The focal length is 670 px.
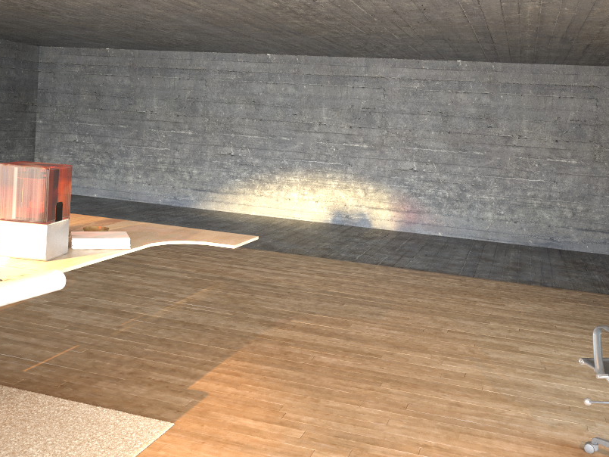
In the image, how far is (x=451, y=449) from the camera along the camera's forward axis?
10.8 ft

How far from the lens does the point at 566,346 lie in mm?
4923

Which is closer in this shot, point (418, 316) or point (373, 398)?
point (373, 398)

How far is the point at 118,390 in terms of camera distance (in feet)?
12.1

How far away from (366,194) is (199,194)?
285cm

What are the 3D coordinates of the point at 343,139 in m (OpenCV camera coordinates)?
(0.61, -1.37, 10.25)

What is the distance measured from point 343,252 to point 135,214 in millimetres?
3596

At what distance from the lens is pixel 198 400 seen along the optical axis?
11.9 ft

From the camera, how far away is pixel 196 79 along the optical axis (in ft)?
35.8

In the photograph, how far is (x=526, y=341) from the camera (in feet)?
16.3

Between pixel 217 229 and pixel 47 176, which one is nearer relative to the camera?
pixel 47 176

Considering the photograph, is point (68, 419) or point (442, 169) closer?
point (68, 419)

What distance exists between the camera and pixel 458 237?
32.5 feet

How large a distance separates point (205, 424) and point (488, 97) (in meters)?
7.44

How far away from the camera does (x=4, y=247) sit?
3.31m

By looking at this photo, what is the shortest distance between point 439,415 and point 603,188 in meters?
6.70

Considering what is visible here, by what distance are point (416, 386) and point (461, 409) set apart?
1.15ft

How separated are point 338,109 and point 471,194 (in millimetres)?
2387

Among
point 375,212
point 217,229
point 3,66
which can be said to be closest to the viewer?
point 217,229

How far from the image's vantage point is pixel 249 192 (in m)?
10.9

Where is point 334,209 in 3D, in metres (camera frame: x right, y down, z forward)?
(0.46, -0.31, 10.45)

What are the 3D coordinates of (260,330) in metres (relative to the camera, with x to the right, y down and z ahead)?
(-0.31, 0.71, 4.85)

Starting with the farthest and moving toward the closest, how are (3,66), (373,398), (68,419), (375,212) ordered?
1. (3,66)
2. (375,212)
3. (373,398)
4. (68,419)
